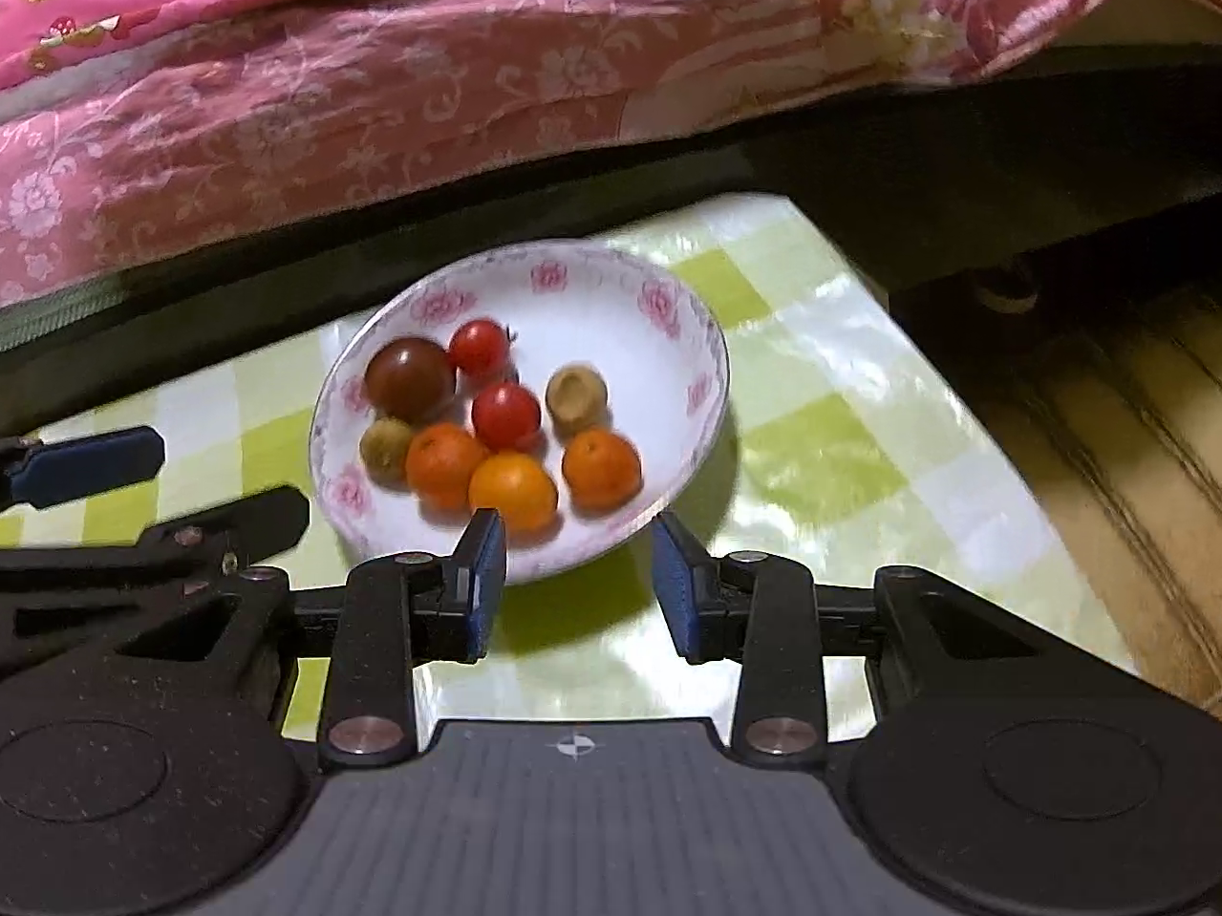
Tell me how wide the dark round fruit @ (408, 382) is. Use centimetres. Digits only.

4.0

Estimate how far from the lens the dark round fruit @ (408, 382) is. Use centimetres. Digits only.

30.5

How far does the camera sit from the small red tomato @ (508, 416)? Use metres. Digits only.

0.291

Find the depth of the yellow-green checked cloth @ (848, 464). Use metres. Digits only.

0.274

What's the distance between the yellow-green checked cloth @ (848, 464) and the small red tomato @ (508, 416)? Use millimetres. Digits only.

142

